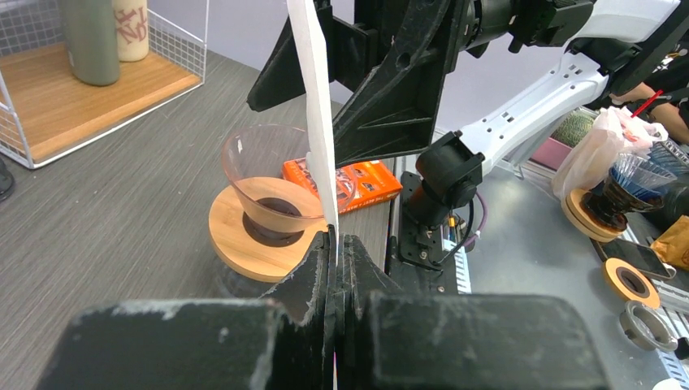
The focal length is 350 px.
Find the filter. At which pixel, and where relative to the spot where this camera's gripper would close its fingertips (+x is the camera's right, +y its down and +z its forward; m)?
(315, 106), offset (-0.007, -0.048, -0.030)

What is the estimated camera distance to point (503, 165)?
0.798m

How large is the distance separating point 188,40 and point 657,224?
3377mm

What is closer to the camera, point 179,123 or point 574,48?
point 574,48

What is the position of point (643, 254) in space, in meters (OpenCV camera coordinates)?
(0.612, 0.121, 0.711)

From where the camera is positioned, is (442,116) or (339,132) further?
(442,116)

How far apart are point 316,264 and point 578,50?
517 millimetres

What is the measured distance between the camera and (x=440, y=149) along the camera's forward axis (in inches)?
18.99

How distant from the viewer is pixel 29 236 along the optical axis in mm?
356

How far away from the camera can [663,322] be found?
571mm

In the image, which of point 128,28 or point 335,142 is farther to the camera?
point 128,28

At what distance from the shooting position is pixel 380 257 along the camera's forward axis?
0.499 meters

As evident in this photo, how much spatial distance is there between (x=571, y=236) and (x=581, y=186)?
11.8cm

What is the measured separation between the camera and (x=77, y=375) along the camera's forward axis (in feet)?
0.096

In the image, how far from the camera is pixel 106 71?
0.505m

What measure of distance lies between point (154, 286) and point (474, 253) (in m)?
0.459

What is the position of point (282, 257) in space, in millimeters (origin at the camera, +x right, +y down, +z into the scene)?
(-56, 56, 317)

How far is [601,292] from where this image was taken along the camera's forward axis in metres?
0.610
